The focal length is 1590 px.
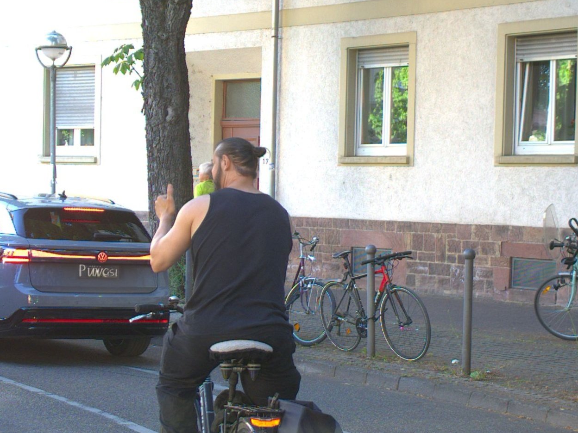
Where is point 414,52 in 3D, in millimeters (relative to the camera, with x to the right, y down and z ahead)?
(1734, -2262, 22095)

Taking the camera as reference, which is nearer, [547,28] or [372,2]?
[547,28]

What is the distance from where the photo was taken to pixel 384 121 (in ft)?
75.4

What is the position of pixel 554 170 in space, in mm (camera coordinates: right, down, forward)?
(3294, -570, 19797)

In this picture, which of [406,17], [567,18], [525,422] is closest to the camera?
[525,422]

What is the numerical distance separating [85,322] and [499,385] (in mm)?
3620

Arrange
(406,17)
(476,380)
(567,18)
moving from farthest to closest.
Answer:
1. (406,17)
2. (567,18)
3. (476,380)

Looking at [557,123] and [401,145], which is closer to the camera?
[557,123]

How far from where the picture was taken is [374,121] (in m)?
22.7

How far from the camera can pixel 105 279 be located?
13930 millimetres

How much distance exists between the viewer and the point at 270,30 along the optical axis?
78.9 feet

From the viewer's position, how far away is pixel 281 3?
23826 millimetres

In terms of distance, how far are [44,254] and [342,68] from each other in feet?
32.9

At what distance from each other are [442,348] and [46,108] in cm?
1503

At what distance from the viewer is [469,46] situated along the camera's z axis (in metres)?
21.0

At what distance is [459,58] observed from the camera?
69.4 ft

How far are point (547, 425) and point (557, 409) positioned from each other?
6.8 inches

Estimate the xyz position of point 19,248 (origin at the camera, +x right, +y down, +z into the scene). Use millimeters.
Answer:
(-2345, 276, 13758)

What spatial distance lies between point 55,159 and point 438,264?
854 centimetres

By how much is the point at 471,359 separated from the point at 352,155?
28.3 ft

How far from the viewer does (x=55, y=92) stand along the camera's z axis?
27274 mm

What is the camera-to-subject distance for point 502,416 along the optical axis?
1175cm

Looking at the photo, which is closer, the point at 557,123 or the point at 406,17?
the point at 557,123
